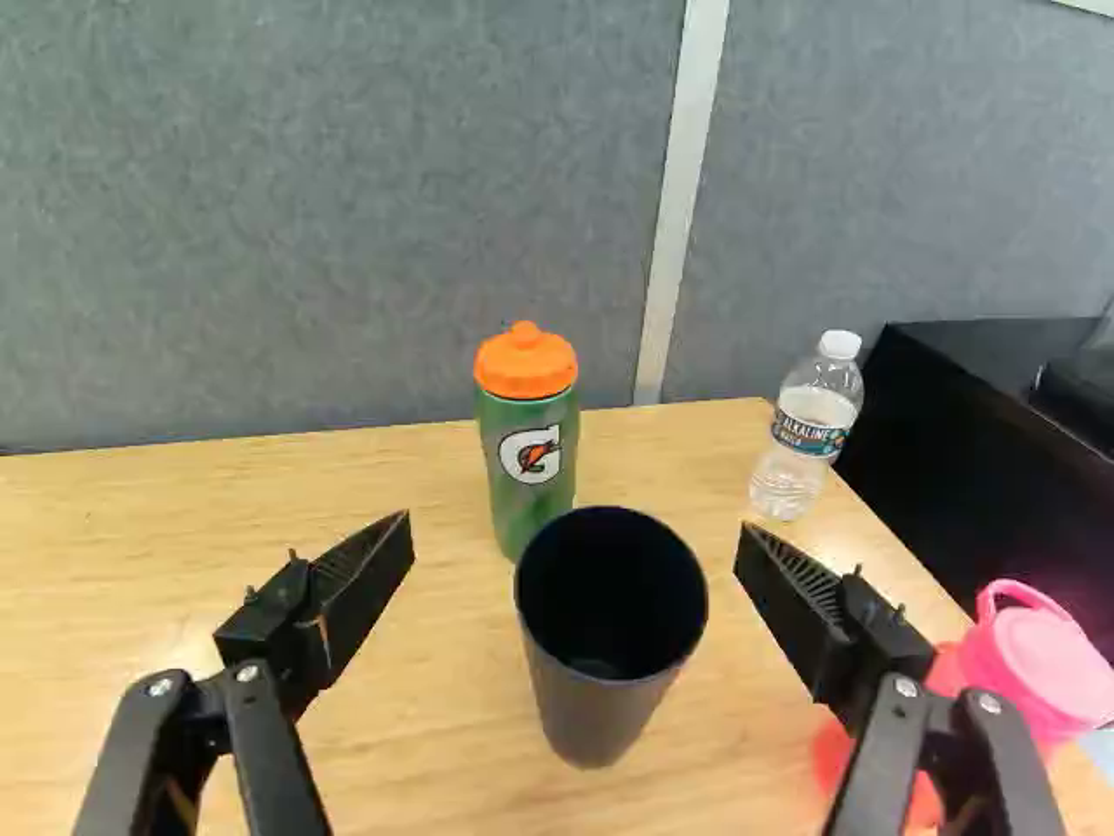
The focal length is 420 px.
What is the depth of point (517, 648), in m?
0.33
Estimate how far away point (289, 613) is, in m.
0.11
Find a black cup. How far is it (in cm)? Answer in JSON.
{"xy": [610, 584], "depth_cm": 25.9}
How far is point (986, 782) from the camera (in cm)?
8.4
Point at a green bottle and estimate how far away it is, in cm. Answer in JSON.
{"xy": [528, 413], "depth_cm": 27.7}
